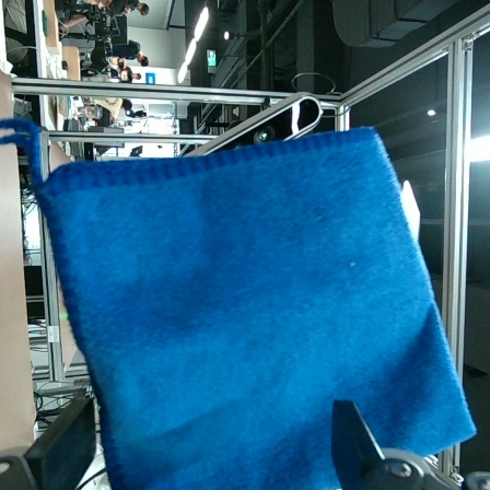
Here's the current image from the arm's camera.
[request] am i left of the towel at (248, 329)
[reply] Yes.
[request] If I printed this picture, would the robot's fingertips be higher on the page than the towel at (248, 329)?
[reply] No.
